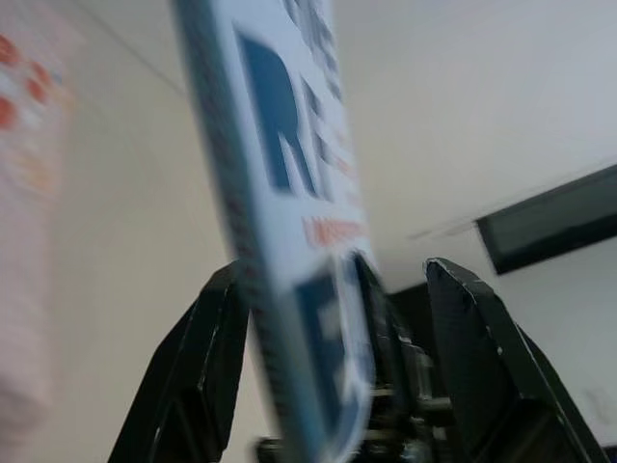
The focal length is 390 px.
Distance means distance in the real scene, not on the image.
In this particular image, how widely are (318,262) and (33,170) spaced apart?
0.443 m

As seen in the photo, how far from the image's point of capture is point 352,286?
145mm

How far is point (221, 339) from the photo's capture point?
76 mm

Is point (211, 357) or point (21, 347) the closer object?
point (211, 357)

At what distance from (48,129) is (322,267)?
19.10 inches

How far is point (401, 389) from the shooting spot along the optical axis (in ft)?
0.503

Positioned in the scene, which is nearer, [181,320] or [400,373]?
[181,320]

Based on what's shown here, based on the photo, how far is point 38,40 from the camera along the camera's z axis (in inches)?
19.37

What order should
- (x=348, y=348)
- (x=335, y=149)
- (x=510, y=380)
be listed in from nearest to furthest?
(x=510, y=380) → (x=348, y=348) → (x=335, y=149)

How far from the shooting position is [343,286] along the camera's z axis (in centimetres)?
13.3

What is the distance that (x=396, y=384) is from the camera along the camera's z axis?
154 millimetres

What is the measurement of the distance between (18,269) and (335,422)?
0.402m

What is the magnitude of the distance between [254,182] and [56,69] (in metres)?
0.568

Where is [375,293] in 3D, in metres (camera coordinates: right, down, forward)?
(0.026, 0.025, 0.158)

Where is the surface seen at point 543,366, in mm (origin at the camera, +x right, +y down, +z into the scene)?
(41, 24, 69)

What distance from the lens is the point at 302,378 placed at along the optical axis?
82 millimetres

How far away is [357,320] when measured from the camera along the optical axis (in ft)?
0.468

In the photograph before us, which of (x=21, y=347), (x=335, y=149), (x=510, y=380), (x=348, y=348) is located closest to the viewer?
(x=510, y=380)

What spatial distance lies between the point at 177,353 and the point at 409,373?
0.364ft

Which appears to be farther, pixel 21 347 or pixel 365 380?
pixel 21 347

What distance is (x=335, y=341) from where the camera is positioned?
0.367ft

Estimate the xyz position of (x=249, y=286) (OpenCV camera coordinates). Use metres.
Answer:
(-0.012, 0.011, 0.079)
